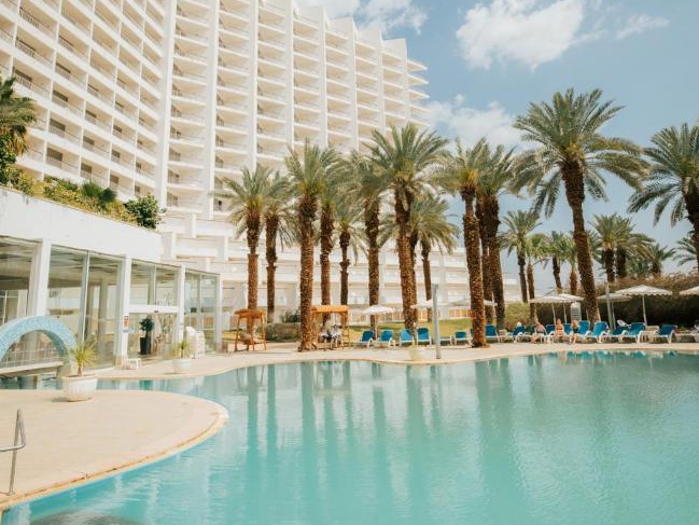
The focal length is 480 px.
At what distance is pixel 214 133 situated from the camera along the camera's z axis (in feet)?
160

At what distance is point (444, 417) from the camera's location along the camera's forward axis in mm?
9779

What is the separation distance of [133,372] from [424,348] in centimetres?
1282

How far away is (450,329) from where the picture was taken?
38686 millimetres

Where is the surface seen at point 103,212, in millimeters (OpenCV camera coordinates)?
(-9288, -1914, 18618)

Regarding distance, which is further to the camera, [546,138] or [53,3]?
[53,3]

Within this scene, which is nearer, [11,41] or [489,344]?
[489,344]

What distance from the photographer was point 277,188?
29267mm

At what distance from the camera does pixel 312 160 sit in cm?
2562

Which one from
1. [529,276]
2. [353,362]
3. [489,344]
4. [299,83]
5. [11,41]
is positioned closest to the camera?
[353,362]

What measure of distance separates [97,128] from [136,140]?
5.39 m

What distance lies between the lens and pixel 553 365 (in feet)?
56.0

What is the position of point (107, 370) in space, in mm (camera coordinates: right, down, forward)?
(-9118, 4038, 18872)

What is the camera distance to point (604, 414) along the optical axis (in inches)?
368

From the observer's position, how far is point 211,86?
163ft

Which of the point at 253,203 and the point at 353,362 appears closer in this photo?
the point at 353,362

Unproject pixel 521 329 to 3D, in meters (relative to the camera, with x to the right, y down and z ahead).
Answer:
(9.76, 3.74, 26.87)

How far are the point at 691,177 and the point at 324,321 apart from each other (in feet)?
75.6

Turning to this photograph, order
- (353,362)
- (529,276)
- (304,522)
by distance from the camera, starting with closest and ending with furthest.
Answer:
(304,522) → (353,362) → (529,276)

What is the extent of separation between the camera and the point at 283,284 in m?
50.3

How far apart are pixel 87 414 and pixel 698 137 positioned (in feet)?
94.3

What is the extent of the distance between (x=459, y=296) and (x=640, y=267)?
21015 millimetres

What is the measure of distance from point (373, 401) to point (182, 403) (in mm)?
4412
